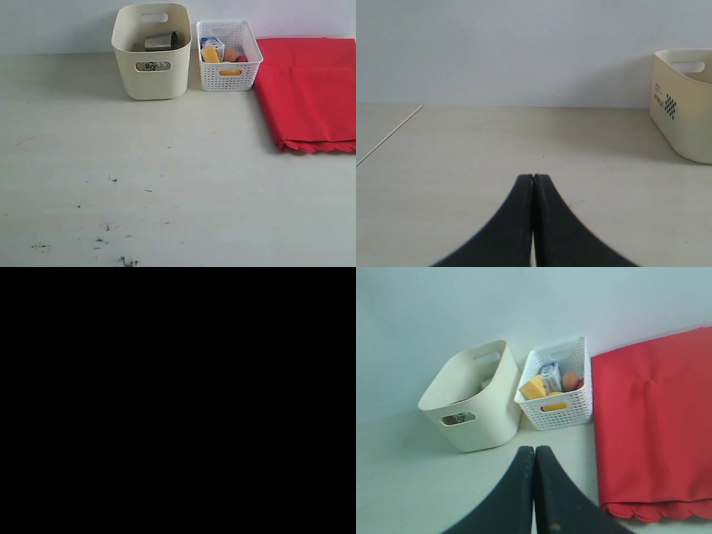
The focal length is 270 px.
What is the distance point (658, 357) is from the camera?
1.886ft

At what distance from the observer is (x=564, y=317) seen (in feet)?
2.070

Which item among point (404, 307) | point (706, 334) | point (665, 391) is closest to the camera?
point (665, 391)

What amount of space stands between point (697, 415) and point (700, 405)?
2.3 cm

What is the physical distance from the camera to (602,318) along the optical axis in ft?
2.031

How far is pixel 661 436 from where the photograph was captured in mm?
435

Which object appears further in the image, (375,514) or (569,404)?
(375,514)

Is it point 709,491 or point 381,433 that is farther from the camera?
point 381,433

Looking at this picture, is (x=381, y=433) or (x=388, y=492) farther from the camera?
(x=381, y=433)

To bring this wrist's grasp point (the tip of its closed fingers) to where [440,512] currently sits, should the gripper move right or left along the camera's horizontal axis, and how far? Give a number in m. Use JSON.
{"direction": "left", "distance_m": 0.170}

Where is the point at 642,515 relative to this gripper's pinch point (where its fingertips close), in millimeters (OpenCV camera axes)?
(141, 129, 238)

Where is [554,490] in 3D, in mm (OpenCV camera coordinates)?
(6, 30, 82)

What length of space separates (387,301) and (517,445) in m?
0.475

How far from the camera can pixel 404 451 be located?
72.1cm

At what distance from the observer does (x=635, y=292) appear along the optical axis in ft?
1.885

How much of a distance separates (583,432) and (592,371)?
0.168m

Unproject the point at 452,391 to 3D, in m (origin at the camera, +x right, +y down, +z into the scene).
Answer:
(-0.199, 0.004, 0.680)

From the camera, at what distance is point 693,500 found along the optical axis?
34.3 cm

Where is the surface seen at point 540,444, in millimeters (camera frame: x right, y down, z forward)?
(15, 109, 546)

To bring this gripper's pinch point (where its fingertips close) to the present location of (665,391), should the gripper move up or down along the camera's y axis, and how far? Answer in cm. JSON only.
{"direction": "up", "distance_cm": 3.0}

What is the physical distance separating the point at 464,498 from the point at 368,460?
16.19 inches

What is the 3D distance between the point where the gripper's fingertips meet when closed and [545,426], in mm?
447

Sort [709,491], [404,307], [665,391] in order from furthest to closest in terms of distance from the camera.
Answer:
[404,307] → [665,391] → [709,491]

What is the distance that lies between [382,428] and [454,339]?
423 millimetres

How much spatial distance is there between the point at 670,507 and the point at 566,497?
1.121ft

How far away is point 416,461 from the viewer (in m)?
0.662

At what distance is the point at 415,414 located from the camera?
88.1cm
